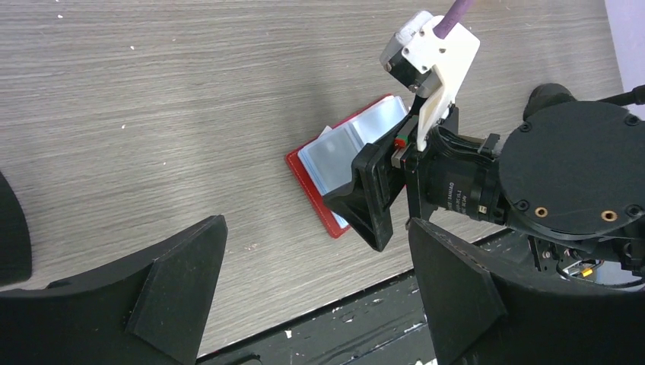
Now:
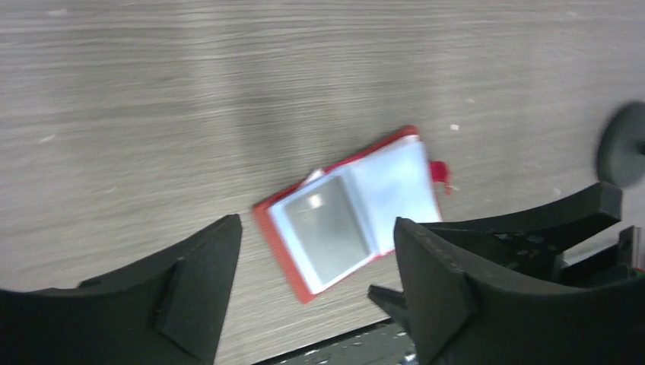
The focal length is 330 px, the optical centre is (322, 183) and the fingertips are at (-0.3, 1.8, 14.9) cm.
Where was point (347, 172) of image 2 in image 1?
[349, 126]
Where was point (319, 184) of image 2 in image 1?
[331, 134]
